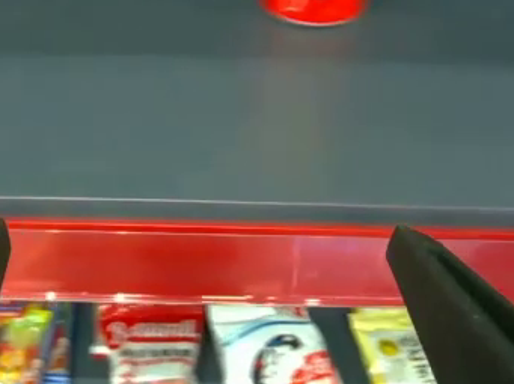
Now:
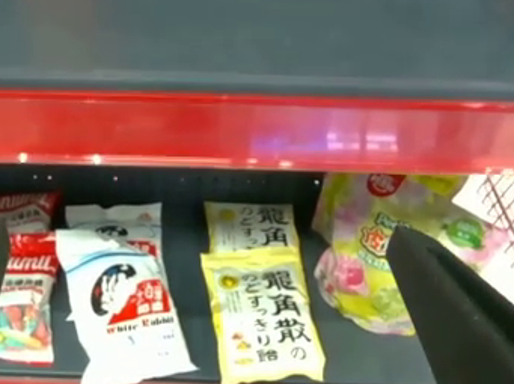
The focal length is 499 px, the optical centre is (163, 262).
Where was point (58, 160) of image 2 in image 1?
hidden
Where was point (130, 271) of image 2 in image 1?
[295, 343]
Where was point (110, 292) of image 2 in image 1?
[273, 366]
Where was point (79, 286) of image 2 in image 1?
[237, 359]
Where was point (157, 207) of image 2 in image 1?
hidden
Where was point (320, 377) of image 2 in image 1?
out of view
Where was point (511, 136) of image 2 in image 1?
out of view
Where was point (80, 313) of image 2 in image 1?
out of view
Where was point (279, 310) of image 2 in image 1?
hidden
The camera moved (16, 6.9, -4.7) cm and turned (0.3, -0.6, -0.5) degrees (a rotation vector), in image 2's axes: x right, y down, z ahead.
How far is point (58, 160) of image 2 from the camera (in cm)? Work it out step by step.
In image 1: hidden, so can't triangulate
Depth by eye ≈ 24.2 cm
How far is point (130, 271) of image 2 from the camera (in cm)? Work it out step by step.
In image 1: (295, 343)
Lens distortion: small
With the camera's turn undone = (295, 343) rotated by (-0.3, 0.6, 0.5) degrees = (300, 347)
Parallax in x = 300 − 130 = 170 px
Pixels from centre = 300 − 163 = 137 px
Depth = (focal length × move right − pixels from centre × move ahead) / parallax = (499 × 16 − 137 × (-4.7)) / 170 = (7984 − (-643.9)) / 170 = 8627.9 / 170 = 50.8 cm
